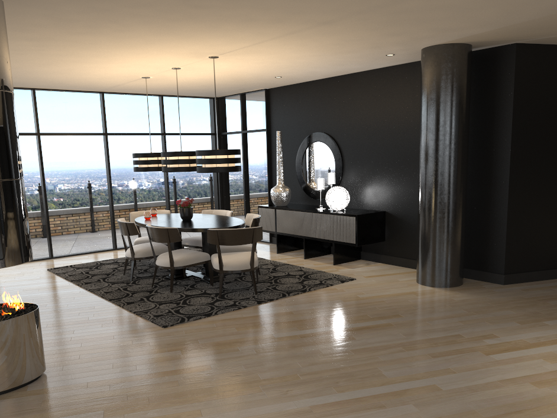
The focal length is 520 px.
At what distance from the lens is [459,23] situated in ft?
16.3

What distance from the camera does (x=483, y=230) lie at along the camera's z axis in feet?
20.8

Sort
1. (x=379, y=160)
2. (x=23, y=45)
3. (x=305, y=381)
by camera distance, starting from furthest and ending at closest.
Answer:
(x=379, y=160), (x=23, y=45), (x=305, y=381)

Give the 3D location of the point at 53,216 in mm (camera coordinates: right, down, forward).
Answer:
(-3743, 136, 8688)

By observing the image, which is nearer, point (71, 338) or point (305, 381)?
point (305, 381)

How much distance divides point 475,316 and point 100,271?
5.11 meters

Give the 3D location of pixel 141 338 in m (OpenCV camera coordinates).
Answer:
(-1.25, 1.17, 4.65)

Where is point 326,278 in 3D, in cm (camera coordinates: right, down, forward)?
(61, 89, 666)

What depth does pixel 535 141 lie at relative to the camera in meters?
6.12

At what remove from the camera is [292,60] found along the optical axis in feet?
21.7

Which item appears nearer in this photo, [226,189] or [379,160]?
[379,160]

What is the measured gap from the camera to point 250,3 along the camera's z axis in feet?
13.5

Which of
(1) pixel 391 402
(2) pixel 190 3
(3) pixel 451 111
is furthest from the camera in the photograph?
(3) pixel 451 111

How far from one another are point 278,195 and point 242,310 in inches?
133

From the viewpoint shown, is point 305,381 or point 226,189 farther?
point 226,189

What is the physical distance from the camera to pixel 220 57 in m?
6.25

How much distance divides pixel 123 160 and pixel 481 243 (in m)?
6.17

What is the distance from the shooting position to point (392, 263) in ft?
24.4

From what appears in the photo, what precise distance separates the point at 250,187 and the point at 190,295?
13.8 ft

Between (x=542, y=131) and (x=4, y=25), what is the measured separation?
5515mm

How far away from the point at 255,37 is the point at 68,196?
509 cm

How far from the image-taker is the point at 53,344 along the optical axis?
455 cm

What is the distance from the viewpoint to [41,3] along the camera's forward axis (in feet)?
13.0
